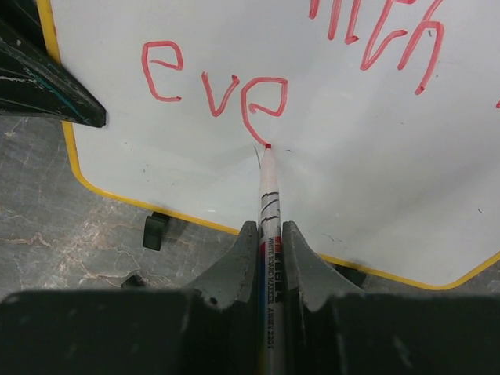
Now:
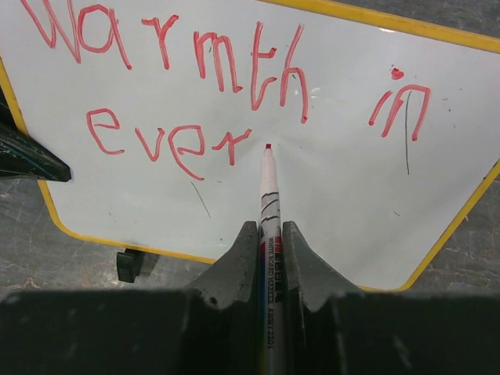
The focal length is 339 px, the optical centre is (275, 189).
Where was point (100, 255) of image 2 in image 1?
[121, 215]
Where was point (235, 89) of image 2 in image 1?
[348, 39]
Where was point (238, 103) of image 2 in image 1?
[345, 58]
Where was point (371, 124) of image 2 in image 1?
[498, 106]
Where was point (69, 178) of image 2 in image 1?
[103, 123]
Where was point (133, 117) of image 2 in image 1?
[203, 57]
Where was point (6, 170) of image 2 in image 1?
[28, 106]
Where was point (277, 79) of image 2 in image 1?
[407, 34]
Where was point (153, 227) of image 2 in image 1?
[193, 192]
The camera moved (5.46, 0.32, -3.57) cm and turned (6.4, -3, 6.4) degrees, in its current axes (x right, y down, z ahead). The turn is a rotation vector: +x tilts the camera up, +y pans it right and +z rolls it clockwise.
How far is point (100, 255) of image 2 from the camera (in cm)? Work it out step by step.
In image 1: (121, 215)
Lens distortion: small
With the camera's turn undone = (121, 215) rotated by (-6.4, 3, -6.4) degrees = (145, 269)
Shift in x = 145 - 100 = 45 px
Pixels from centre = 145 - 275 = -130 px
Depth = (focal length * move right - pixels from centre * move ahead) / shift = (339 * 5.46 - (-130) * (-3.57)) / 45 = (1850.94 - 464.1) / 45 = 1386.84 / 45 = 30.8 cm
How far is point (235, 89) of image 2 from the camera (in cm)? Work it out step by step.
In image 1: (348, 39)
Lens distortion: small
With the camera's turn undone = (348, 39) rotated by (-6.4, 3, -6.4) degrees = (349, 73)
Shift in x = 349 - 235 = 114 px
Pixels from centre = 349 - 275 = 74 px
Depth = (focal length * move right - pixels from centre * move ahead) / shift = (339 * 5.46 - 74 * (-3.57)) / 114 = (1850.94 - (-264.18)) / 114 = 2115.12 / 114 = 18.6 cm
